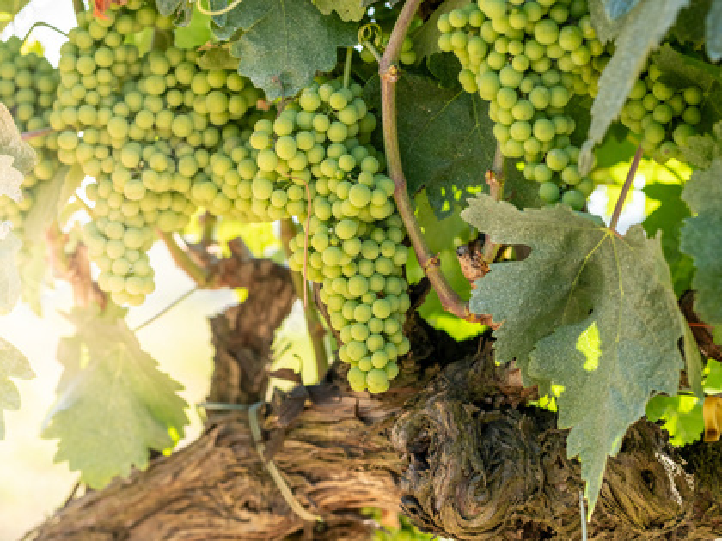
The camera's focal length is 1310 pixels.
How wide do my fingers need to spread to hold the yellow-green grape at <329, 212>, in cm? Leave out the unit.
9.1
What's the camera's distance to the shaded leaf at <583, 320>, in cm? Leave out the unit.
64.2
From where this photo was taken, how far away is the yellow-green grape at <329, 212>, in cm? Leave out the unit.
67.7
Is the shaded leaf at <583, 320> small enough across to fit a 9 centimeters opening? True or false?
False
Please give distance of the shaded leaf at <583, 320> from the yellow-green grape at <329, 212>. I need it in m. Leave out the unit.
0.142
